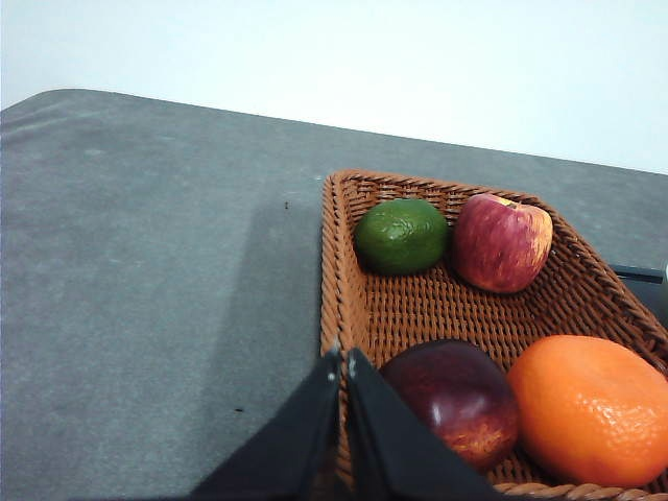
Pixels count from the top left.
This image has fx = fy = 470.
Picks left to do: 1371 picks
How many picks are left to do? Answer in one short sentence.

There are 1371 picks left to do.

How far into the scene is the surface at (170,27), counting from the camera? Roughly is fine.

639 mm

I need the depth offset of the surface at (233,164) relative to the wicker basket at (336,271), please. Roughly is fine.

271 mm

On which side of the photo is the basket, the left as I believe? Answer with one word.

Right

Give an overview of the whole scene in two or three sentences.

A brown woven basket sits on a grey surface and holds four fruit-like items: a green one, a red and yellow apple, a dark red one and an orange one. The dark fingers of a gripper reach in from the bottom edge. The background behind the surface is plain and pale.

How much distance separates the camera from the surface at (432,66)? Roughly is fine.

674 mm

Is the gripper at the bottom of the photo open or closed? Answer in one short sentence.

The gripper is closed, with its fingertips nearly touching.

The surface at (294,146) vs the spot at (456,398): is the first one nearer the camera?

No

